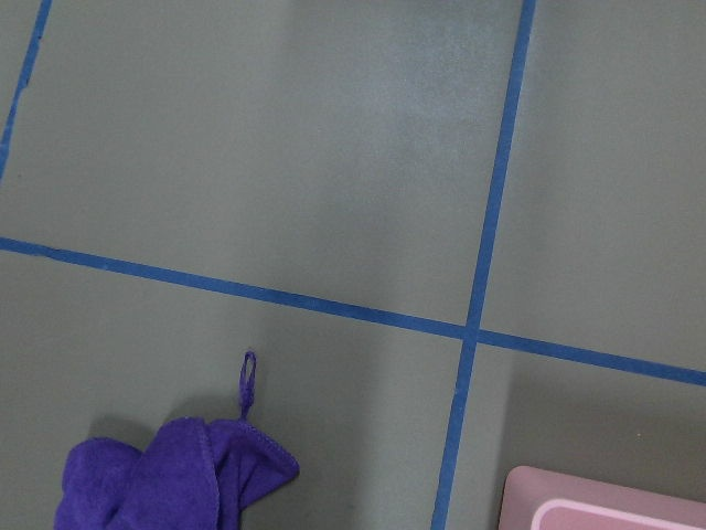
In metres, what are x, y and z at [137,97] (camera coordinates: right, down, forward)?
(-0.178, -0.136, 0.418)

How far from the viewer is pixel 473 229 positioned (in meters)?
0.384

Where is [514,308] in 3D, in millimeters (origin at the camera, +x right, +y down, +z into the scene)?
(118, 33, 375)

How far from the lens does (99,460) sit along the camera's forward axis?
0.357 m

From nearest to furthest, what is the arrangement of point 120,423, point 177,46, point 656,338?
point 656,338 < point 120,423 < point 177,46

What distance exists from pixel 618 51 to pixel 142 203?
38.9 cm

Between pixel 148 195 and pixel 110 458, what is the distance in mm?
198

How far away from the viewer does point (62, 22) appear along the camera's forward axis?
1.417 ft

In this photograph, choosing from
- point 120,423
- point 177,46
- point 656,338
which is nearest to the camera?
point 656,338

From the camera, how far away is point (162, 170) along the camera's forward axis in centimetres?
40.9

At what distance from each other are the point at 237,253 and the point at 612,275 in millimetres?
281

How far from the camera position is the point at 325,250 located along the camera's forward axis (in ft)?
1.283

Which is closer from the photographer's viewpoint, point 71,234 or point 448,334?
point 448,334

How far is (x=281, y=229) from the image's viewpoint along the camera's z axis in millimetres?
396

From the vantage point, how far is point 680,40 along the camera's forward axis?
0.387 meters

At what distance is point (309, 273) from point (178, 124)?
0.163 metres

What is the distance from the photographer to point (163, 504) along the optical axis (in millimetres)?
327

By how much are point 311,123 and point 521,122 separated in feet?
0.531

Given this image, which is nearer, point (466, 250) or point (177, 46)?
point (466, 250)

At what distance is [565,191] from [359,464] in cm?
25.3

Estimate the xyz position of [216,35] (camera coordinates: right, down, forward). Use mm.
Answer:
(-113, -187, 418)

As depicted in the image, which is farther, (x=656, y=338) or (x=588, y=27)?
(x=588, y=27)

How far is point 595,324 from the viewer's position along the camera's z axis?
1.211ft
